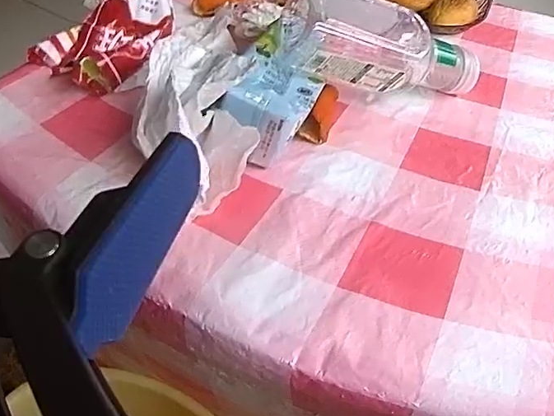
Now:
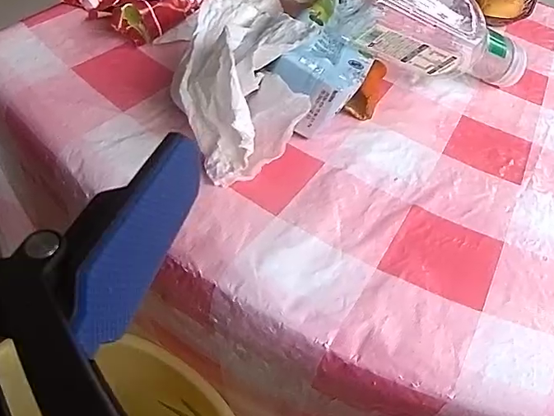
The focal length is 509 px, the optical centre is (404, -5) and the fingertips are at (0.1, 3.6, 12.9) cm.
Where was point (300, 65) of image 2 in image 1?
[245, 99]
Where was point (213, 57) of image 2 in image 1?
[163, 101]
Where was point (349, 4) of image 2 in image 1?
[294, 33]
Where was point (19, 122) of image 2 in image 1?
out of view
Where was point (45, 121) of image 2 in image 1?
[20, 177]
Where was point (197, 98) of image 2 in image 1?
[153, 141]
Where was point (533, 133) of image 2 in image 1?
[492, 136]
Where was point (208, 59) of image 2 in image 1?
[160, 104]
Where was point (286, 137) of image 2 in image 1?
[240, 169]
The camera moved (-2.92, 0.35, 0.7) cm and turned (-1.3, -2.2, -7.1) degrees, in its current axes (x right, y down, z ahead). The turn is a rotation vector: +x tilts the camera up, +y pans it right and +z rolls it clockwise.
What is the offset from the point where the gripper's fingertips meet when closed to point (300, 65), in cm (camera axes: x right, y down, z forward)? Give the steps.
Same point in image 1: (245, 99)
Lens distortion: too large to triangulate
Depth ≈ 28.0 cm
Right of the camera ≈ -5.9 cm
Down from the camera ≈ 3.9 cm
From the fingertips = (right, down, depth) - fingertips = (-5.9, 3.9, 28.0) - (0.1, 3.6, 12.9) = (-6.0, 0.3, 15.1) cm
Would the fingertips close on that exact spot? no
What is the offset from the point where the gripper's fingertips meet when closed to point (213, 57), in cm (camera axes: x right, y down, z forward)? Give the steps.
Same point in image 1: (163, 101)
Lens distortion: too large to triangulate
Depth ≈ 26.5 cm
Right of the camera ≈ -10.5 cm
Down from the camera ≈ 3.4 cm
From the fingertips = (right, down, depth) - fingertips = (-10.5, 3.4, 26.5) - (0.1, 3.6, 12.9) = (-10.6, -0.2, 13.6) cm
Would the fingertips close on that exact spot? no
